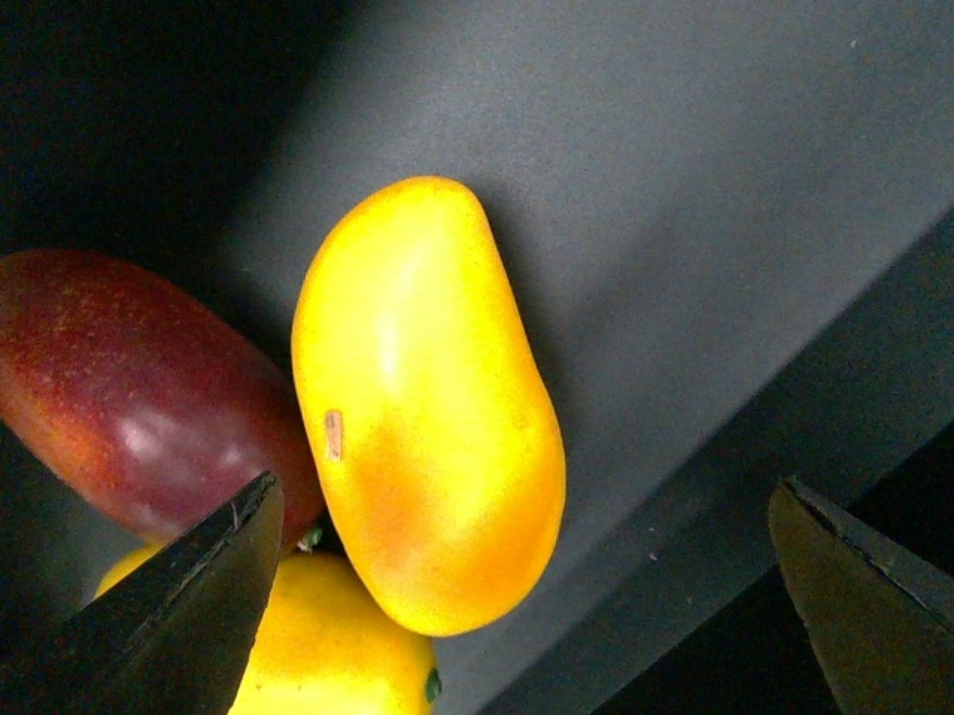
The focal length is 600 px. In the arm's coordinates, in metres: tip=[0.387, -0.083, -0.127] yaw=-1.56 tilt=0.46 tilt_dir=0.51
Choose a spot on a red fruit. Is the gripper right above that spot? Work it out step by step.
Red fruit: at (136, 393)
Spot straight below the gripper: (551, 437)
Offset right in the picture ≈ -0.099 m
Offset up in the picture ≈ 0.008 m
Picture right, in the arm's axes = (cos(yaw), sin(yaw)) = (cos(-1.56), sin(-1.56)) = (0.011, -1.000)
Picture up, in the arm's axes = (-sin(yaw), cos(yaw)) = (1.000, 0.011)
Move = offset right × picture right + offset up × picture up = -0.099 × (0.011, -1.000) + 0.008 × (1.000, 0.011) = (0.007, 0.099) m
New position = tip + move = (0.387, -0.083) + (0.007, 0.099) = (0.394, 0.016) m
Length of the move = √(0.007² + 0.099²) = 0.099 m
Lined up (within 0.02 m)? 0.099 ≥ 0.02, so no
